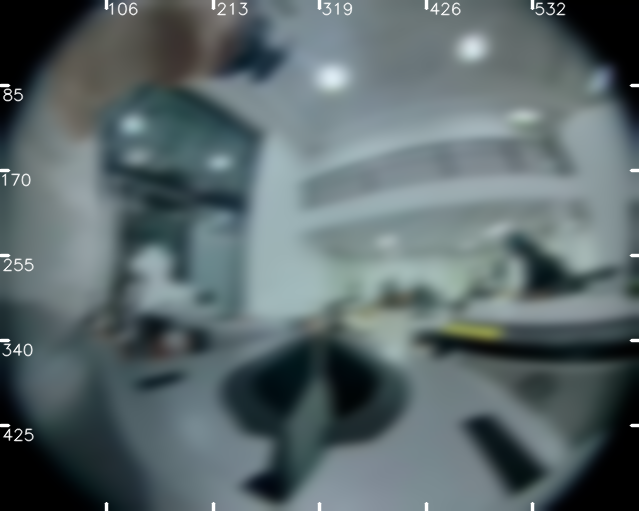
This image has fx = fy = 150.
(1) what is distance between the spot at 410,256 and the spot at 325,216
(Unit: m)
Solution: 5.69
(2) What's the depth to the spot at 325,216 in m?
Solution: 3.11
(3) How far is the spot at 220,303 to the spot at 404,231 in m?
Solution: 4.40
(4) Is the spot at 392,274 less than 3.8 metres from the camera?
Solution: no
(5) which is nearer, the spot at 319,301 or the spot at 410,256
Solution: spot at 319,301
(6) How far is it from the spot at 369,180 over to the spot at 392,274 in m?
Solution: 5.43
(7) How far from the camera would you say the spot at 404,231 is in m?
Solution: 3.66
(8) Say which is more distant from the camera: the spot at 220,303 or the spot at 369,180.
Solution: spot at 369,180
